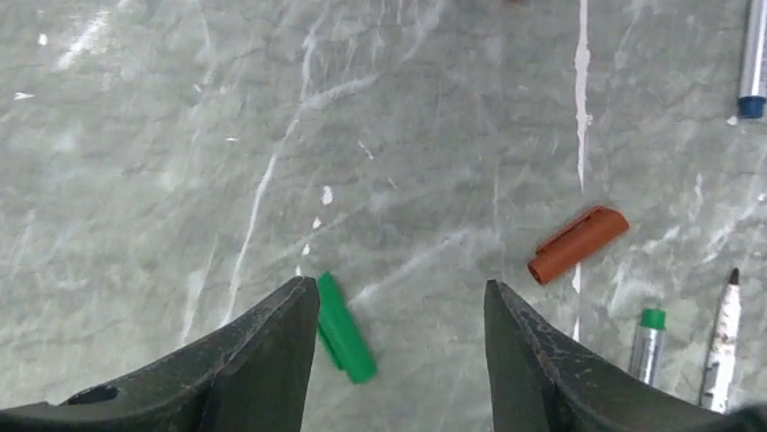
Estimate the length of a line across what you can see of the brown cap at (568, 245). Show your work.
True size: about 4.2 cm
Endpoints: (531, 272), (618, 212)
Size in the image = sqrt((618 - 531)^2 + (272 - 212)^2) = 106 px
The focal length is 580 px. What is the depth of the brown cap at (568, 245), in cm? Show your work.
Distance from the camera = focal length * true size / size in the image = 580 * 4.2 / 106 = 23.0 cm
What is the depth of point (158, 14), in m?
0.206
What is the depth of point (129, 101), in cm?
20.4
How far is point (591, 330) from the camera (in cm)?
23.6
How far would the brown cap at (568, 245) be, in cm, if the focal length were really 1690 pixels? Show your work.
Distance from the camera = focal length * true size / size in the image = 1690 * 4.2 / 106 = 67.0 cm
